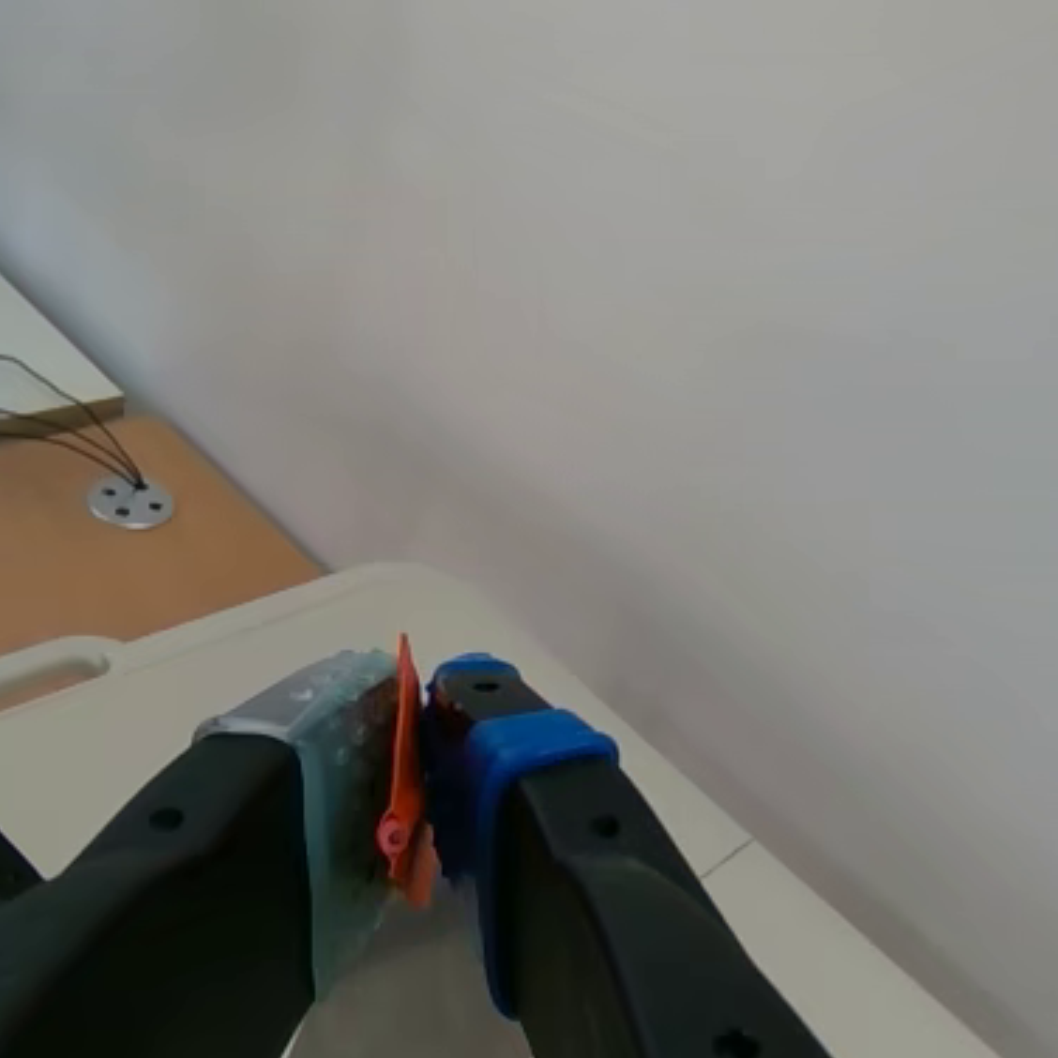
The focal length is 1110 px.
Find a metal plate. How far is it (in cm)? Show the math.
Location: (130, 507)
Edges: (88, 502), (173, 502)
Size in pixels = 173 - 88 = 85 px
Physical size ≈ 7.1 cm
Depth = focal length · physical size / size in pixels = 1110 · 7.1 / 85 = 92.7 cm
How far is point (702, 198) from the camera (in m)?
0.630
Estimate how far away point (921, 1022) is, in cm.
52.8
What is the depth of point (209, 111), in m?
0.883
